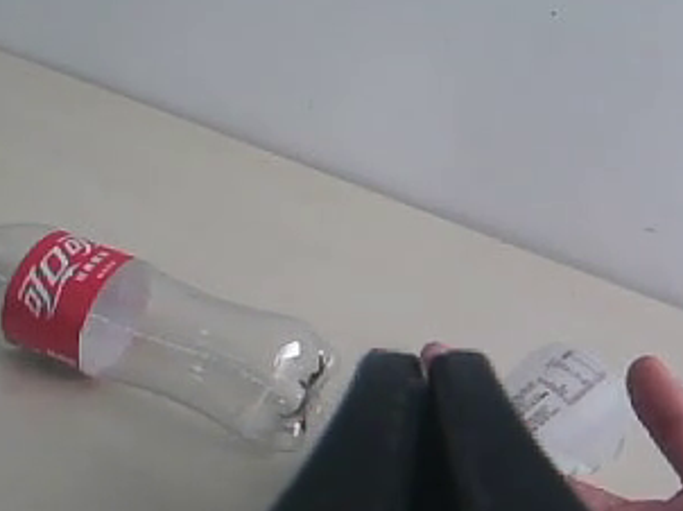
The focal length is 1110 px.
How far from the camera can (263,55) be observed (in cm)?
78.7

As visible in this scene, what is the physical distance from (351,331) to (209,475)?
0.452 ft

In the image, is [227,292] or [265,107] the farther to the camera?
[265,107]

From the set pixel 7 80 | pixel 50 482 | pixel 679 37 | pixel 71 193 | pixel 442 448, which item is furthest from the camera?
pixel 7 80

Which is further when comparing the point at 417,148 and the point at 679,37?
the point at 417,148

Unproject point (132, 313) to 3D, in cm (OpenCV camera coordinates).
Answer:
(-10.4, 2.8, 57.7)

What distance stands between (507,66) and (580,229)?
121 millimetres

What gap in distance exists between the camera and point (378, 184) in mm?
794

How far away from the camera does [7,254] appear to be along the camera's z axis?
593 millimetres

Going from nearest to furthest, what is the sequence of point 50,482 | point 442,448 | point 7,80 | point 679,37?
1. point 442,448
2. point 50,482
3. point 679,37
4. point 7,80

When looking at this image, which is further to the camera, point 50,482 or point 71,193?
point 71,193

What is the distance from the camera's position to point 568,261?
0.747 metres

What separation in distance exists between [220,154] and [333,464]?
725 millimetres

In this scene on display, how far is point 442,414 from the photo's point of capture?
102mm

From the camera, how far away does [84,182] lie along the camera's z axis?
758mm

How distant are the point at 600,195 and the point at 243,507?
311mm

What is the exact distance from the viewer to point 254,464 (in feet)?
1.850

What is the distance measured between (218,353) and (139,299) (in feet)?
0.170

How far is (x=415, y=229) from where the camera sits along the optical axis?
757 millimetres

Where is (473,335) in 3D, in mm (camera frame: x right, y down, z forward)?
(79, 47, 668)

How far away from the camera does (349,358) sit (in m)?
0.638

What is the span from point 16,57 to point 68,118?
106 mm

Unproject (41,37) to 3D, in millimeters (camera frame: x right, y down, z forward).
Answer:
(-235, -172, 885)
